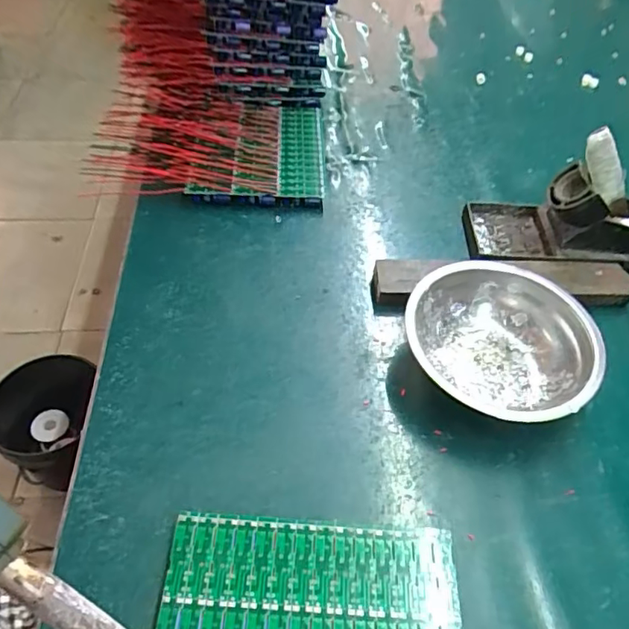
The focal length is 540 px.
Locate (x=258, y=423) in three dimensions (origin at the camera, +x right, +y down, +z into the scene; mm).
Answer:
(-36, 71, 351)

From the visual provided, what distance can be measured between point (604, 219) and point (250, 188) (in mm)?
288

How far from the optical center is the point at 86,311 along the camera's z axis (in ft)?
4.03

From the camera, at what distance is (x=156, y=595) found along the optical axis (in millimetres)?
280

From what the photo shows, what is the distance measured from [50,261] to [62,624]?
1.28 metres

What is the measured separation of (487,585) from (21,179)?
5.438 feet

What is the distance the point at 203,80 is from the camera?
0.56 metres

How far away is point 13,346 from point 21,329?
0.136 ft

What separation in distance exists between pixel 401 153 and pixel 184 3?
252 mm

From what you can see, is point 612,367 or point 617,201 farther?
point 617,201

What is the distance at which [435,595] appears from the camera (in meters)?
0.28

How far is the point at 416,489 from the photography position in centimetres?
33.0

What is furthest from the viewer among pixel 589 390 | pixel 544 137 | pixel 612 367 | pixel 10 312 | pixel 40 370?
pixel 10 312

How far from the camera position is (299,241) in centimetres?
45.9

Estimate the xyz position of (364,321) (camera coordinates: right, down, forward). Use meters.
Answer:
(0.038, 0.005, 0.411)

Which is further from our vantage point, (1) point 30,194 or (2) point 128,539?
(1) point 30,194

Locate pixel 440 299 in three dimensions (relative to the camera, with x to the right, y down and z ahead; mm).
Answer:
(92, -11, 397)

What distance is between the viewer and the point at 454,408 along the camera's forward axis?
0.36 m

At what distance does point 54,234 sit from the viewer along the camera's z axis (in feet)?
4.45

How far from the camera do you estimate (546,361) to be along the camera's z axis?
0.39 m

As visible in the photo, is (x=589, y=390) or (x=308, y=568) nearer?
(x=308, y=568)

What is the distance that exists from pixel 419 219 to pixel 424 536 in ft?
0.92

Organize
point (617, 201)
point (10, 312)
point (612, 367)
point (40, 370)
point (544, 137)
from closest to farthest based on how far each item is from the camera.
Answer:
point (612, 367), point (617, 201), point (544, 137), point (40, 370), point (10, 312)
